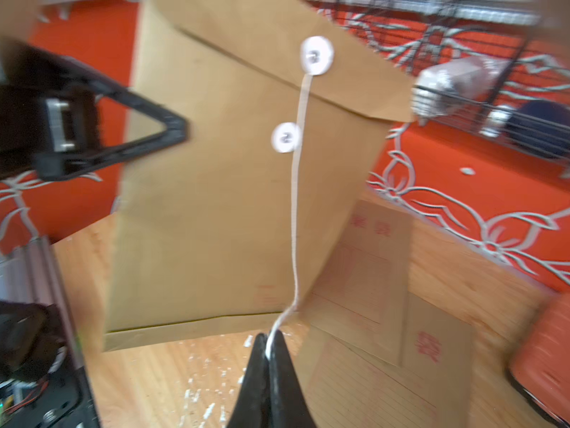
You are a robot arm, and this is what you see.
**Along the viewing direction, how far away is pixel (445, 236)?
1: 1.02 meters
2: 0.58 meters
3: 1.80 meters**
2

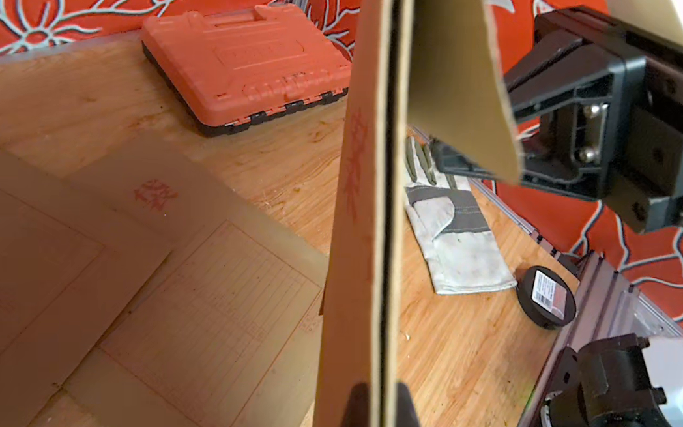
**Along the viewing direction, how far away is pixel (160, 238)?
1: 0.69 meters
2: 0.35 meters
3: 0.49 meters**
3

